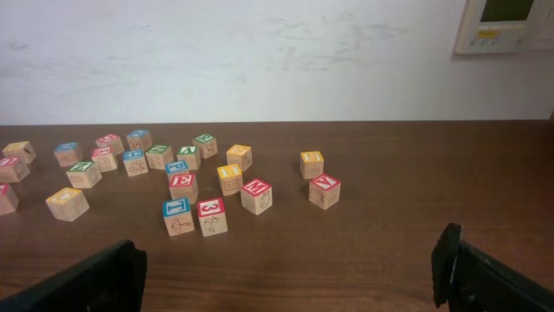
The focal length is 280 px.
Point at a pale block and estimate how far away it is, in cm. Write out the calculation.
Location: (256, 191)
Edges: (256, 178), (256, 214)
Apparent size = 214 - 178 = 36 px
Physical size ≈ 4.6 cm
Depth = focal length · physical size / apparent size = 280 · 4.6 / 36 = 35.8 cm
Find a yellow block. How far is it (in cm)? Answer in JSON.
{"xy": [229, 172], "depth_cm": 39.9}
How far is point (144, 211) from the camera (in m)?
0.377
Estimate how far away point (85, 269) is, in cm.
7.0
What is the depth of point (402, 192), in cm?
39.6
